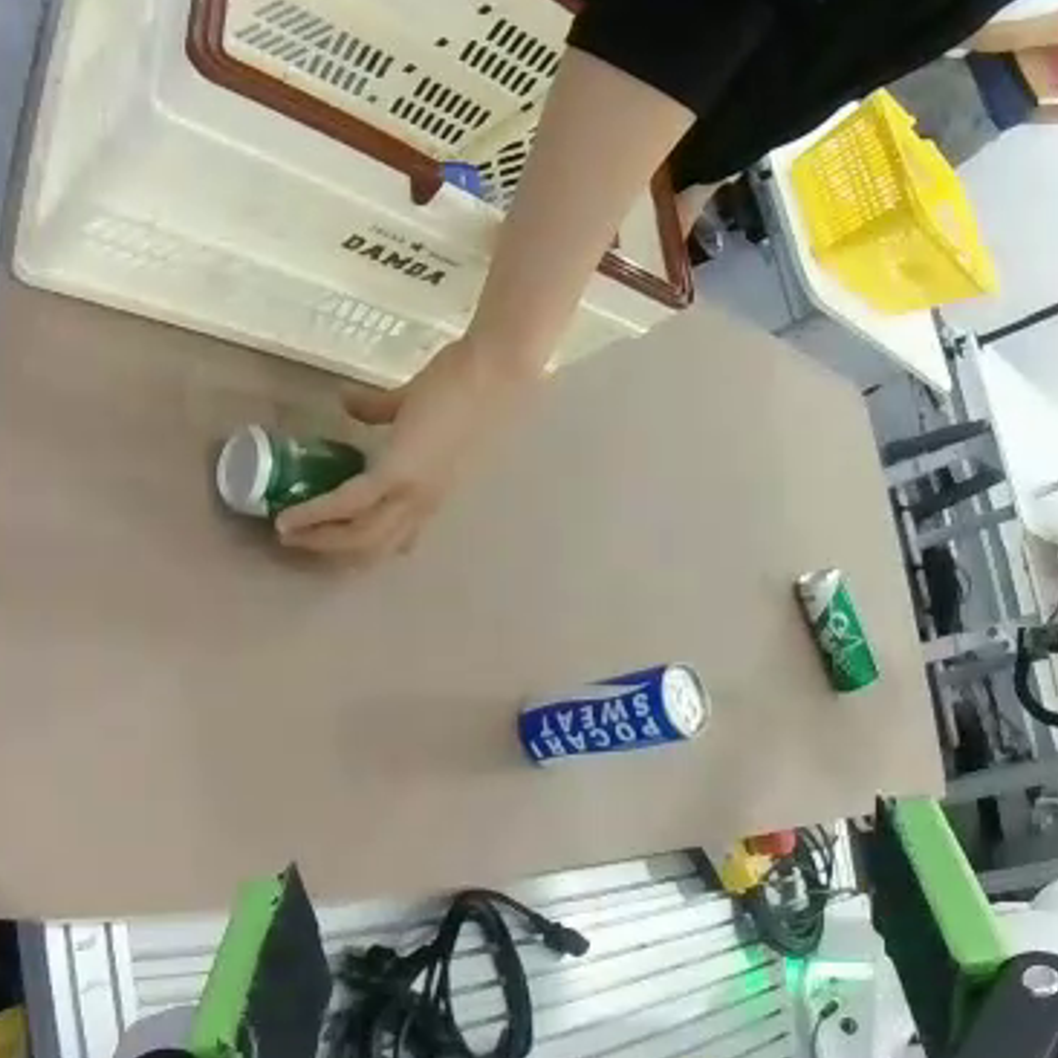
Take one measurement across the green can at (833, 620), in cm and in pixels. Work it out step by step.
Actual span: about 13.7 cm
Edge pixels: (814, 570), (860, 688)
Apparent span = sqrt((860 - 814)^2 + (688 - 570)^2) = 127 px
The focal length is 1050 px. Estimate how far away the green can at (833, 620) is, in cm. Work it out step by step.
Depth = focal length * actual span / apparent span = 1050 * 13.7 / 127 = 113.3 cm
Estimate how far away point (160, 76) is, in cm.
42.2
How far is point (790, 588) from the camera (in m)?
1.07
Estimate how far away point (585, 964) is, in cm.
89.3
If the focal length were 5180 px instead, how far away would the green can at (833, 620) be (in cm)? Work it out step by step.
Depth = focal length * actual span / apparent span = 5180 * 13.7 / 127 = 558.8 cm
